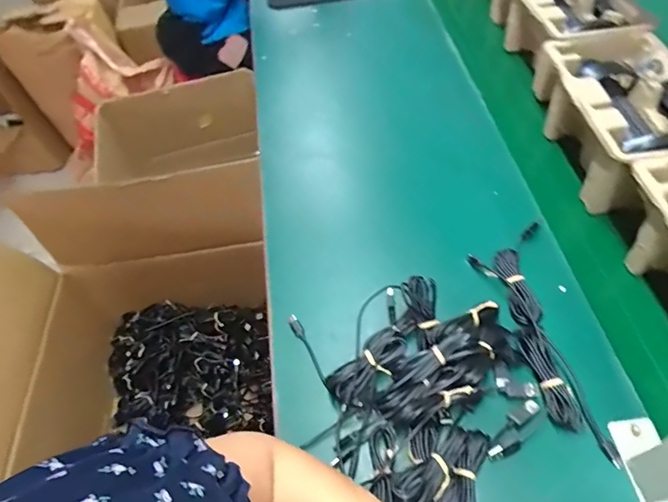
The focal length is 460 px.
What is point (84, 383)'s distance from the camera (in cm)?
95.4

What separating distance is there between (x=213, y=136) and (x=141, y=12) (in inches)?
29.22

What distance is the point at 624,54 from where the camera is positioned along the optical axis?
1.994 feet

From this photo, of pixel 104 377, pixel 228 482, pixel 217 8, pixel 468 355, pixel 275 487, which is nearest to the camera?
pixel 228 482

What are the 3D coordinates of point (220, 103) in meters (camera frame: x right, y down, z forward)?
(-0.265, -0.344, 1.073)

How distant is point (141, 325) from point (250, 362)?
0.240m

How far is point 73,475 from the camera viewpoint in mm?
228

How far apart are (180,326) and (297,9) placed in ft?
2.195

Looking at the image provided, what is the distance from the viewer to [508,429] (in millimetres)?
430

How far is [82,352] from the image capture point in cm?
93.8

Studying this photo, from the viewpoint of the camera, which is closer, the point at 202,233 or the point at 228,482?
the point at 228,482

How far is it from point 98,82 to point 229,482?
51.27 inches

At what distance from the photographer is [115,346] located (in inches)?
36.93

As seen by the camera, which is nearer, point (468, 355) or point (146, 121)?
point (468, 355)

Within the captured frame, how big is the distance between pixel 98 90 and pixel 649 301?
54.36 inches

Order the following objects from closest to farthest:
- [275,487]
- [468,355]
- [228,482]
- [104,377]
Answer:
[228,482] → [275,487] → [468,355] → [104,377]

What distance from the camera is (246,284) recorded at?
958 mm

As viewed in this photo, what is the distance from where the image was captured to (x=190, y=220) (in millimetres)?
826

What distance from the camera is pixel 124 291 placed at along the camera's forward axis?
2.977 feet

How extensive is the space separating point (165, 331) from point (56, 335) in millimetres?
203

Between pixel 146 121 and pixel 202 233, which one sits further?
pixel 146 121

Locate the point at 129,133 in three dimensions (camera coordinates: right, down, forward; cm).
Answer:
(-47.4, -27.2, 106.7)

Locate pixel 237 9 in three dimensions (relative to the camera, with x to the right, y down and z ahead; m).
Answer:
(-0.222, -0.550, 1.052)
